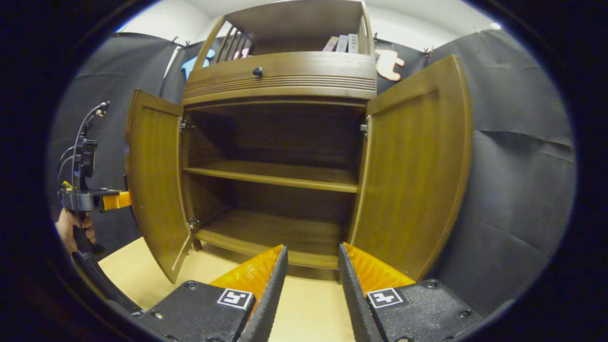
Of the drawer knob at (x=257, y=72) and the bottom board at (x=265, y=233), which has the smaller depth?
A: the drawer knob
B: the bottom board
A
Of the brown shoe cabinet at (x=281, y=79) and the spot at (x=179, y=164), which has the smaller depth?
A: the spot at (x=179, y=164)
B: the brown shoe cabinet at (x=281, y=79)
B
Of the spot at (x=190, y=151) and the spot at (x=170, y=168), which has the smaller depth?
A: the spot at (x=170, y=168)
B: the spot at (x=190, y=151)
A
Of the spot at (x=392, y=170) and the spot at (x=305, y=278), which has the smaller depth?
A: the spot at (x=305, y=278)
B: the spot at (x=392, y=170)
B
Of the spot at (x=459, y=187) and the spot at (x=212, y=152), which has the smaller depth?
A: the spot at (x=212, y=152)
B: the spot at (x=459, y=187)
B
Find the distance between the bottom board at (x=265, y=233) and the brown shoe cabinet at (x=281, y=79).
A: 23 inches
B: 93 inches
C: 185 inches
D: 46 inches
A
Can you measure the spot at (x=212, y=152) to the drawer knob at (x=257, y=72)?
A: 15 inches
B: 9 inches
A
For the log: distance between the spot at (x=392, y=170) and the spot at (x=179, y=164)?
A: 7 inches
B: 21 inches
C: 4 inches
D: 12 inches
B
